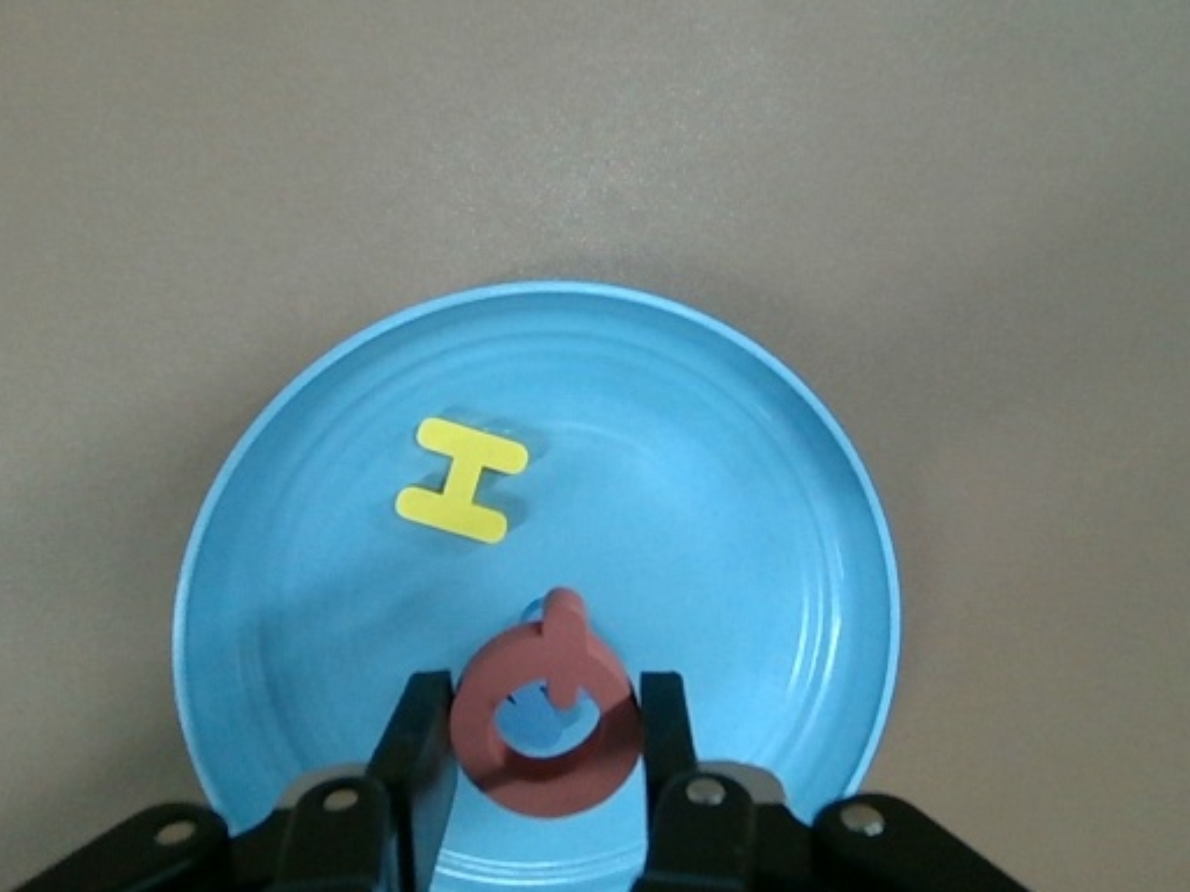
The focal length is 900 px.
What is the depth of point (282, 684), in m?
0.253
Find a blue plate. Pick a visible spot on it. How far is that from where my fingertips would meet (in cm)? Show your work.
Where the fingertips would meet: at (545, 716), depth ~ 16.4 cm
Blue plate: at (689, 491), depth ~ 26.5 cm
Ahead = object depth - fingertip depth = 26.5 - 16.4 = 10.1 cm
Right of the fingertips ~ 3.6 cm
Down from the fingertips ~ -3.0 cm
Distance = sqrt(ahead**2 + right**2 + down**2) = sqrt(10.1**2 + 3.6**2 + (-3.0)**2) = 11.1 cm
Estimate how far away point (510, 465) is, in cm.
25.2
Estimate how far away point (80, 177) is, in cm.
24.5
